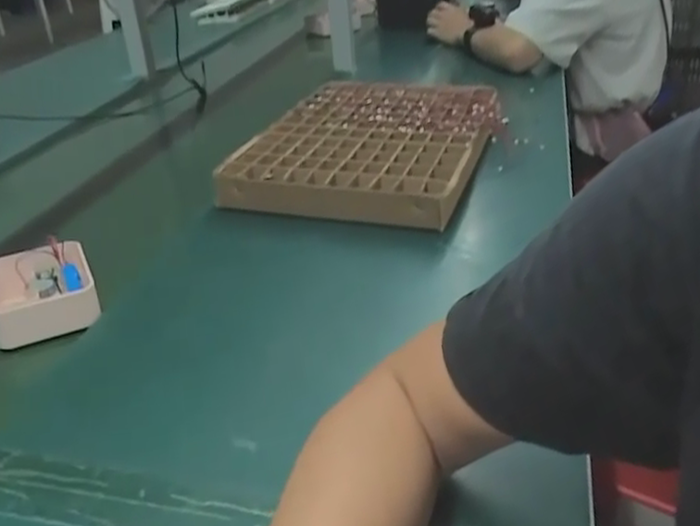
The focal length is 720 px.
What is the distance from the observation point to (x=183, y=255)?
720 millimetres

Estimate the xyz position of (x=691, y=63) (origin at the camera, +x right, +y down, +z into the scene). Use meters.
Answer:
(1.197, -0.700, 2.543)

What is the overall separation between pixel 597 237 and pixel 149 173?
91.0cm

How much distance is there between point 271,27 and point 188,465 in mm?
1855

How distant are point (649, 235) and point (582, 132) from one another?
1.241 metres

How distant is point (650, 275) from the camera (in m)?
0.304

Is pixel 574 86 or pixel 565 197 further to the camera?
pixel 574 86

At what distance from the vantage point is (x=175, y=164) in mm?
1178

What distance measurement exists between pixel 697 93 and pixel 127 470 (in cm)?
259.5

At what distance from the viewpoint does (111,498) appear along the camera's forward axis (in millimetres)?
487

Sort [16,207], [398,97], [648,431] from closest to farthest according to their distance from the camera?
[648,431]
[398,97]
[16,207]

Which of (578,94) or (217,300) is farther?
(578,94)

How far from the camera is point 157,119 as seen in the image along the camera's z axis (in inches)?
52.39

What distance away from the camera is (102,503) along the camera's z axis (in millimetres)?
483

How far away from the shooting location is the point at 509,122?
1015 millimetres

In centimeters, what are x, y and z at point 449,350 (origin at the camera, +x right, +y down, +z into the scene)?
(5.5, 4.9, 40.2)

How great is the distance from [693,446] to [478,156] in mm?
649

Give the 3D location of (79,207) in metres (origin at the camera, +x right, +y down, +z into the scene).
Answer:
(-0.402, -0.082, 1.076)

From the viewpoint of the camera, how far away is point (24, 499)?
1.594ft

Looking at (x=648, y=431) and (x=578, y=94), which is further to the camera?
(x=578, y=94)

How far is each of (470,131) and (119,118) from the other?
658mm

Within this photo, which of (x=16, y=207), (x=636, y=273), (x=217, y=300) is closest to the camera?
(x=636, y=273)

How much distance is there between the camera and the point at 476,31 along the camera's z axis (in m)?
1.382
